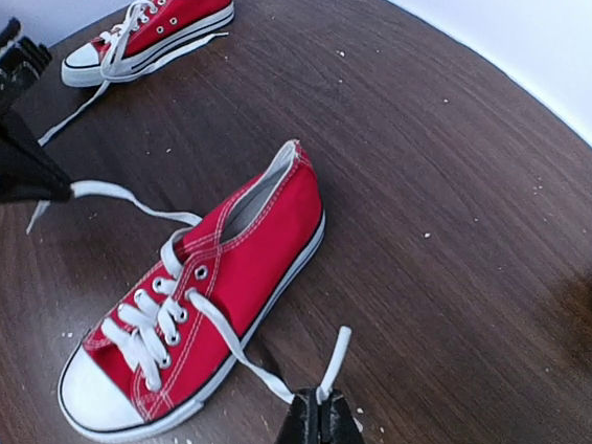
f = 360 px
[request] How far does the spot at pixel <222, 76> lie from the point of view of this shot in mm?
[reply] 378
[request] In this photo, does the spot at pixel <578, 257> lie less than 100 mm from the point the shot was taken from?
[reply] no
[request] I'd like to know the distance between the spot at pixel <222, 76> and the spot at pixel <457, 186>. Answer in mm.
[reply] 281
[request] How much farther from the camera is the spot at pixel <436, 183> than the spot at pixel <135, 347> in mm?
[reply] 113
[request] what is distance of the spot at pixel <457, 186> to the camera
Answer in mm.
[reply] 308
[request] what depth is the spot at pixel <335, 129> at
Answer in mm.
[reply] 339
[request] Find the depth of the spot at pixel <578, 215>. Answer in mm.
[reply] 294
